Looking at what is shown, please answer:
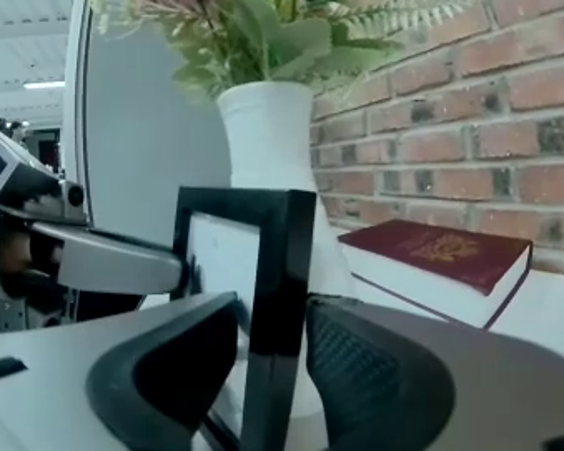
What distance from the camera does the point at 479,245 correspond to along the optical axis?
0.272 meters

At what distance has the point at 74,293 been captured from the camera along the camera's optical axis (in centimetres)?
14.3

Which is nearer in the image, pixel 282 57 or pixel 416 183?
pixel 282 57

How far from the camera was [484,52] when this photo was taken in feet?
0.773

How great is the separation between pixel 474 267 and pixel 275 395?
0.231 metres

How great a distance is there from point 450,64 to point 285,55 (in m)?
0.353

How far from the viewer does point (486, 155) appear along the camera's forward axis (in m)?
0.287

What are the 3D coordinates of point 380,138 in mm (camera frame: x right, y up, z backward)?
(188, 156, -433)

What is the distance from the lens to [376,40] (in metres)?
0.105

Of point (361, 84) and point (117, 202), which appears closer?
point (361, 84)

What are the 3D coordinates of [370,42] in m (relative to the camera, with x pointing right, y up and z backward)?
(0.048, 0.093, -0.104)

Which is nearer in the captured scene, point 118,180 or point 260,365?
point 260,365

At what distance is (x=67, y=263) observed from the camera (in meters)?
0.120

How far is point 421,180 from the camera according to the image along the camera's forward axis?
0.386 metres

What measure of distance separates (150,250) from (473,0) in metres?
0.488

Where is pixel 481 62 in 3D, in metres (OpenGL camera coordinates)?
(0.285, 0.206, -0.245)

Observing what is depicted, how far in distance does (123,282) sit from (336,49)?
17.1 centimetres

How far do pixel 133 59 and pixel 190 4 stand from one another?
0.744 metres

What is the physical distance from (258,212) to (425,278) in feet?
0.700

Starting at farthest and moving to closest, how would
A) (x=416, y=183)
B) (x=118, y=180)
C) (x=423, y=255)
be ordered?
(x=118, y=180)
(x=416, y=183)
(x=423, y=255)

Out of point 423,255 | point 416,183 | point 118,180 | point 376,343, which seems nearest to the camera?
point 376,343

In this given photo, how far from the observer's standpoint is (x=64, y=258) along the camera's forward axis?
4.68 inches

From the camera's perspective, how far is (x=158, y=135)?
2.162 ft
